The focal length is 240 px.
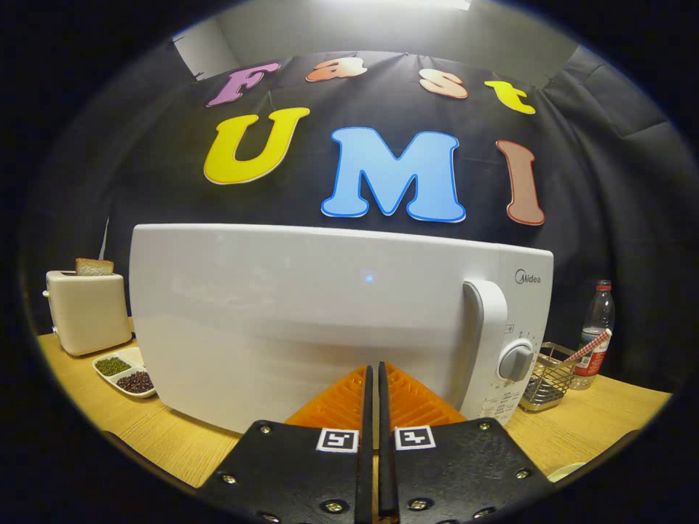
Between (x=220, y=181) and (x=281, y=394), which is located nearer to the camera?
(x=281, y=394)

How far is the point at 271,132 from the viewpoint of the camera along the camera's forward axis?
564mm

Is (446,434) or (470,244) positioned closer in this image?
(446,434)

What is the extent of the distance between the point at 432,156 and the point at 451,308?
21.25 inches

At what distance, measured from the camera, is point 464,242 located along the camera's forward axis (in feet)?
0.51

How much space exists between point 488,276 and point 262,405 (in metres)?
0.21

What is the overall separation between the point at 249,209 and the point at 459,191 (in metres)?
0.52

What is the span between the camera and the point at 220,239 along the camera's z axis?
15.0cm

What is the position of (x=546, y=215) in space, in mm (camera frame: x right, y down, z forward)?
(536, -156, 480)

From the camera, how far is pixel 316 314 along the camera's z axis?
150 millimetres

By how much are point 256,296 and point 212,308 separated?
0.04 m

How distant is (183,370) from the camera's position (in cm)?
14.7

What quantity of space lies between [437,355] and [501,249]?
4.04 inches

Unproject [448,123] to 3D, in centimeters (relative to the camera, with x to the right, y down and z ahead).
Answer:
(27.9, -47.8, 54.6)

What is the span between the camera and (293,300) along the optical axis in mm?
150

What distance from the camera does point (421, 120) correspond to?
1.811 feet

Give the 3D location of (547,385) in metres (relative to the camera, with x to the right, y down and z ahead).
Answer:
(0.281, 0.204, 0.206)

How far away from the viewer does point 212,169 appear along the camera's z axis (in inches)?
21.77

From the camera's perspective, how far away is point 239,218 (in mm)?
540

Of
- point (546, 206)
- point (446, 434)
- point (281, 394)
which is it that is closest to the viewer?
point (446, 434)

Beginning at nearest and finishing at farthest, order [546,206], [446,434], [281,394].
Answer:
[446,434]
[281,394]
[546,206]

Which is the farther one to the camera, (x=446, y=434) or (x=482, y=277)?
(x=482, y=277)

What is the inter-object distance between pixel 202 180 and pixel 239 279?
23.67 inches
